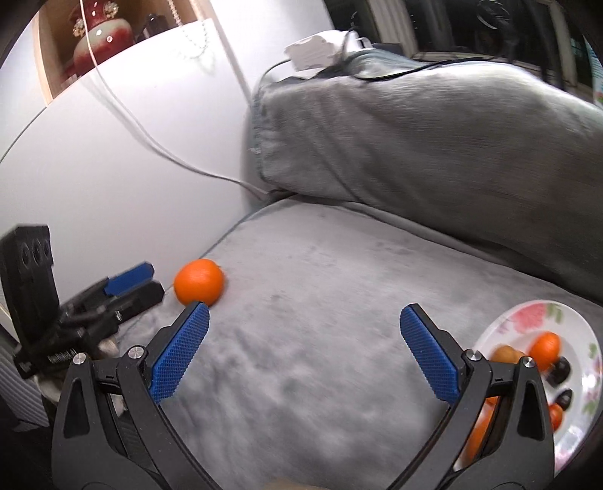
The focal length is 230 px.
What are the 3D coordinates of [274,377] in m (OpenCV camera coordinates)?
(-0.028, 0.137, 0.198)

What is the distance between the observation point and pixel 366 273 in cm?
25.7

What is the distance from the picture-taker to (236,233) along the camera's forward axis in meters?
0.40

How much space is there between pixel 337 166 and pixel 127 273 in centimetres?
30.1

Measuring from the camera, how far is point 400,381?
15.9 cm

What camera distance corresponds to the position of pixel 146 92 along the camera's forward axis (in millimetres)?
239

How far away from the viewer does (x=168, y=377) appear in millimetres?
64

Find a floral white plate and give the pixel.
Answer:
[528, 320]

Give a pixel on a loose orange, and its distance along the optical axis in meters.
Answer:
(199, 282), 0.279 meters

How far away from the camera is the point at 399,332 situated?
194 mm

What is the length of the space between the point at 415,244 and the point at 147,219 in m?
0.39

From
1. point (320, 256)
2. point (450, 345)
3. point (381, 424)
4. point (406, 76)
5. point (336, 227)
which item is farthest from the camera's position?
point (336, 227)

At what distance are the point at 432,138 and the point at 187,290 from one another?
33.1 cm

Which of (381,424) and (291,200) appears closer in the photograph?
(381,424)

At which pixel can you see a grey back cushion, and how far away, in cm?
(433,132), 17.5 cm

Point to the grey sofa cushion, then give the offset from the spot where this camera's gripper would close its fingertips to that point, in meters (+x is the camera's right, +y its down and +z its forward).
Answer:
(320, 302), offset (0.019, 0.035, 0.121)

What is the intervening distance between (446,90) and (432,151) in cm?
6.4

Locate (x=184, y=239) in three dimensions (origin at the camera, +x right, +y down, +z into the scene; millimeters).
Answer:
(-205, 3, 368)

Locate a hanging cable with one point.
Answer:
(142, 129)

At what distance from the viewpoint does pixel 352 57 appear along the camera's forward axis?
20.8cm

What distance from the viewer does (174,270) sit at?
367 millimetres

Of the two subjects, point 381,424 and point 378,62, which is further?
point 378,62
